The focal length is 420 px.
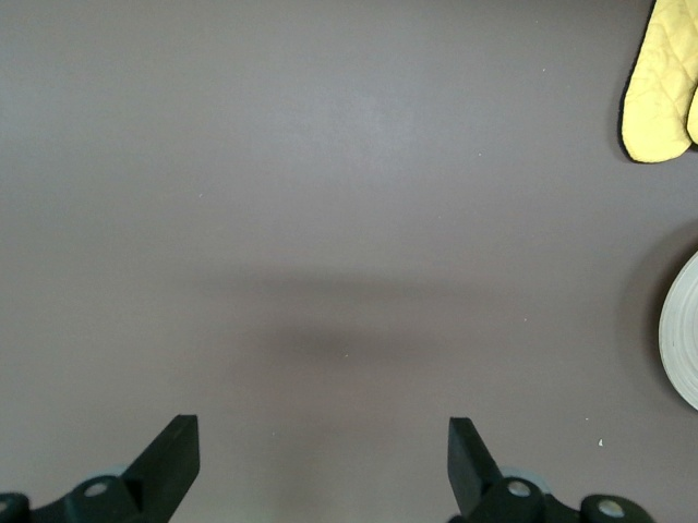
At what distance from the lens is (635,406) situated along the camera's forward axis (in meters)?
0.601

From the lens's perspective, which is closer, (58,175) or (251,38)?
(251,38)

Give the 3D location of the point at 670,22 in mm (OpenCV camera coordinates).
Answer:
(376, -289, 498)

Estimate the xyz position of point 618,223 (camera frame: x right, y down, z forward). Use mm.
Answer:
(353, -56, 556)

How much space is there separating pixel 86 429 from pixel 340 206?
50.7cm

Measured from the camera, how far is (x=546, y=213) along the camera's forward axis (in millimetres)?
555

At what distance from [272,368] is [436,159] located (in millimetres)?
365

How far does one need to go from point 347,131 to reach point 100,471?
624 millimetres

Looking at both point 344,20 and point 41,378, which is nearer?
point 344,20

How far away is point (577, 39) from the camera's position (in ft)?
1.691

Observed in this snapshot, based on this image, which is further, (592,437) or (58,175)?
(592,437)

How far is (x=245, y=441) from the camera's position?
624 millimetres

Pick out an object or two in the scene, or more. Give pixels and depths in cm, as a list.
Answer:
- plate [682,343]: 54.9 cm
- oven mitts [660,87]: 50.6 cm

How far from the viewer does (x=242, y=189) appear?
557 millimetres

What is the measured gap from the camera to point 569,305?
1.893 feet

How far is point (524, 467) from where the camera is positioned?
0.622m

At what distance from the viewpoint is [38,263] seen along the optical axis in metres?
0.583

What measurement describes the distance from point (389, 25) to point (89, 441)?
2.375 feet
